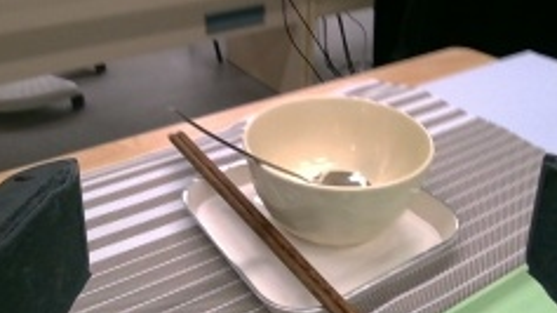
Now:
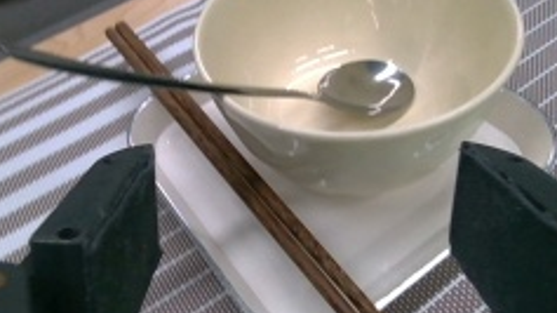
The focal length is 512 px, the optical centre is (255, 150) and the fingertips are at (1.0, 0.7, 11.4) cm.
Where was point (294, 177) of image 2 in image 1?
[296, 228]
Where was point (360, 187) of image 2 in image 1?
[337, 237]
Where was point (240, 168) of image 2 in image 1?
[259, 219]
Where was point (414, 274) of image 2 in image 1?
[369, 283]
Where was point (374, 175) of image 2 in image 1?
[346, 227]
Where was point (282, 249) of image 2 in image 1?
[284, 266]
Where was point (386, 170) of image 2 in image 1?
[354, 224]
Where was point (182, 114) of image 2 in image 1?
[222, 188]
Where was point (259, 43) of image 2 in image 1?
[281, 149]
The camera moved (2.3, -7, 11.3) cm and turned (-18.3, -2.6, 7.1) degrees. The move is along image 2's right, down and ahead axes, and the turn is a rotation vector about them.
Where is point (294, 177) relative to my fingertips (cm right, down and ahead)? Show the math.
In image 1: (296, 228)
Lens distortion: small
Corrected for the turn = (296, 228) rotated by (18.3, 2.6, -7.1) degrees = (319, 56)
Disparity in y = 56 - 177 = -121 px
Pixels from centre = 56 - 150 = -94 px
Depth = (focal length * move down - pixels from centre * move ahead) / disparity = (512 * (-7) - (-94) * 11.3) / (-121) = (-3584 - (-1062.2)) / (-121) = -2521.8 / (-121) = 20.8 cm
Right of the camera = (x - centre x) * depth / focal length = (294 - 255) * 20.8 / 512 = 1.6 cm
Down from the camera = (y - centre y) * depth / focal length = (177 - 150) * 20.8 / 512 = 1.1 cm
Offset = (right, down, depth) - fingertips = (1.6, 1.1, 20.8) - (1.0, 0.7, 11.4) = (0.6, 0.4, 9.4) cm
Between the fingers? no
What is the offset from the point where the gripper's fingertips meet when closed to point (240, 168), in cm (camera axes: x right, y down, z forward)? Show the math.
In image 1: (259, 219)
Lens distortion: small
Corrected for the turn = (259, 219) rotated by (18.3, 2.6, -7.1) degrees = (281, 52)
Disparity in y = 52 - 168 = -116 px
Pixels from centre = 52 - 150 = -98 px
Depth = (focal length * move down - pixels from centre * move ahead) / disparity = (512 * (-7) - (-98) * 11.3) / (-116) = (-3584 - (-1107.4)) / (-116) = -2476.6 / (-116) = 21.3 cm
Right of the camera = (x - centre x) * depth / focal length = (240 - 255) * 21.3 / 512 = -0.6 cm
Down from the camera = (y - centre y) * depth / focal length = (168 - 150) * 21.3 / 512 = 0.7 cm
Offset = (right, down, depth) - fingertips = (-0.6, 0.7, 21.3) - (1.0, 0.7, 11.4) = (-1.6, 0.0, 9.9) cm
Between the fingers? no
